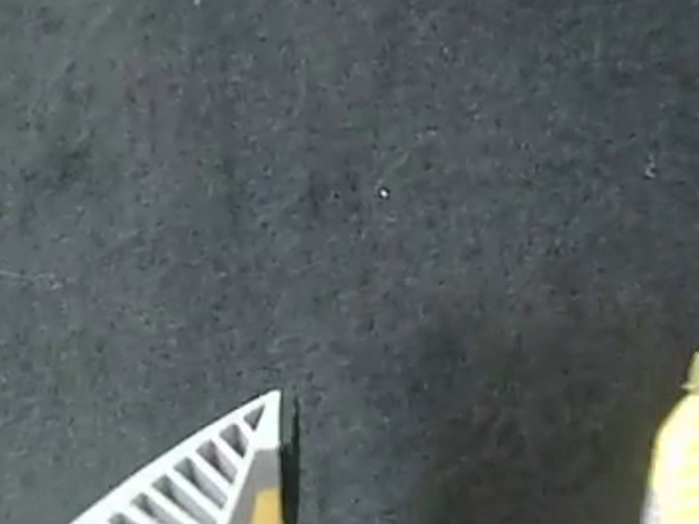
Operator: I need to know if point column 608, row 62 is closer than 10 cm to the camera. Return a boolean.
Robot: False
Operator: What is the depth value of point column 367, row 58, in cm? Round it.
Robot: 16 cm.
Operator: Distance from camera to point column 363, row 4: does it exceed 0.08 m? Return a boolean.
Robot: True
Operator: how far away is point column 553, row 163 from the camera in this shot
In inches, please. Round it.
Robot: 6 in.
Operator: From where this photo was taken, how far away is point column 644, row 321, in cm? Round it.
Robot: 14 cm.
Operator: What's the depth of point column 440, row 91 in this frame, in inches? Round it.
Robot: 6 in.
